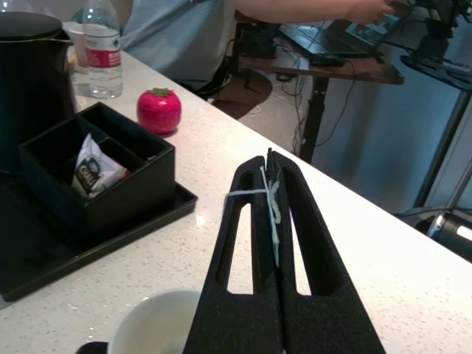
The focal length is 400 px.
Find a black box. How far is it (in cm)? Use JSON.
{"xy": [140, 196], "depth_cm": 45.4}
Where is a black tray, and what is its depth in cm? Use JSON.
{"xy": [30, 250], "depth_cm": 42.8}
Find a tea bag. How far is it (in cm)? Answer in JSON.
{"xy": [98, 173], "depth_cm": 43.6}
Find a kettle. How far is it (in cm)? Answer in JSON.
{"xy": [16, 43], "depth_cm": 45.5}
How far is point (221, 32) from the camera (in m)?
1.25
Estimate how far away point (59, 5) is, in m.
2.06
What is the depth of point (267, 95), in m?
1.51
